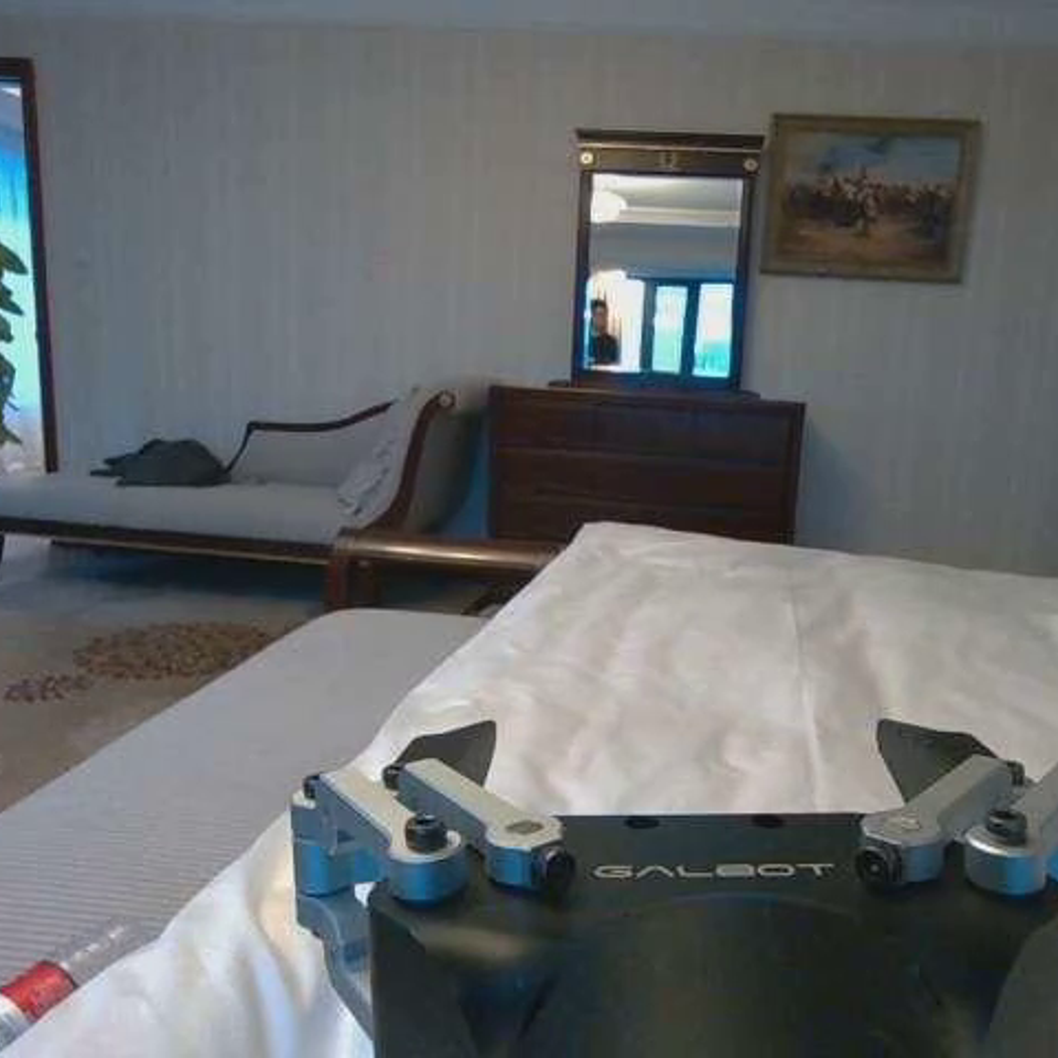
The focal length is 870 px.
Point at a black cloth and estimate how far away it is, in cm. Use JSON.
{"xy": [164, 461], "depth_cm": 344.0}
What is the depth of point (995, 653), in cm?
107.9
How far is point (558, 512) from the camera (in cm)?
321.4
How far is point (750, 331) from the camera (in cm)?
349.1
